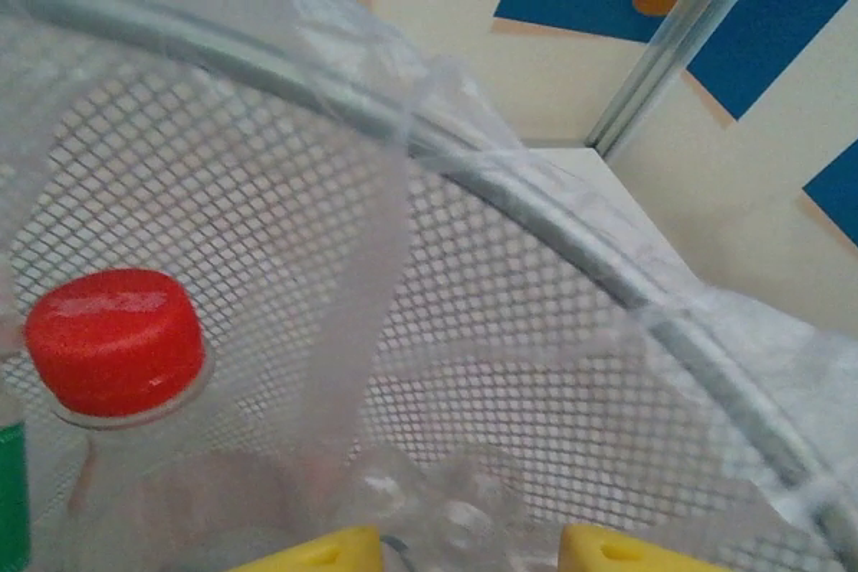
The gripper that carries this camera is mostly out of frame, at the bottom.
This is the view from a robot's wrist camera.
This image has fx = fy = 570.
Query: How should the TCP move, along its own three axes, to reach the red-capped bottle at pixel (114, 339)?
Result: left by 6.7 cm; up by 2.7 cm; forward by 2.6 cm
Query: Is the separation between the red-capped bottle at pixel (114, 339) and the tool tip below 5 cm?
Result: no
